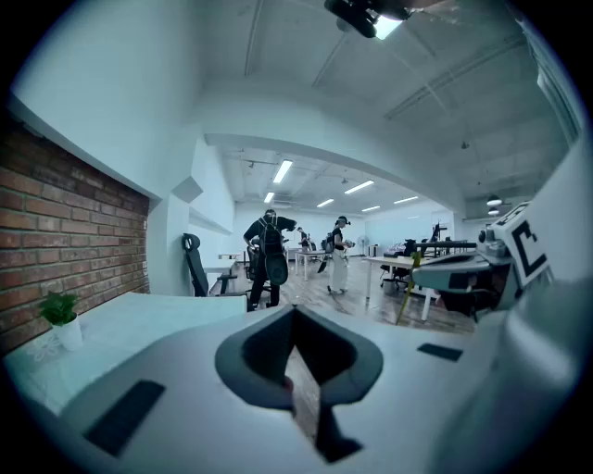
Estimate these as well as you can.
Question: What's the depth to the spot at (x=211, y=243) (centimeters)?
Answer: 272.1 centimeters.

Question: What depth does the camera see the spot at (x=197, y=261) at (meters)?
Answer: 1.188 meters.

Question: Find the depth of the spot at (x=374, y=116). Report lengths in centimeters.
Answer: 174.8 centimeters.

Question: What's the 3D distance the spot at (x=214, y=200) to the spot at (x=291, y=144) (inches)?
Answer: 72.6 inches.

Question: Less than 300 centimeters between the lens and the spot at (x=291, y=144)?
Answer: Yes.

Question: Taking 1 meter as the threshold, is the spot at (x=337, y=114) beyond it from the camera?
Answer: Yes.

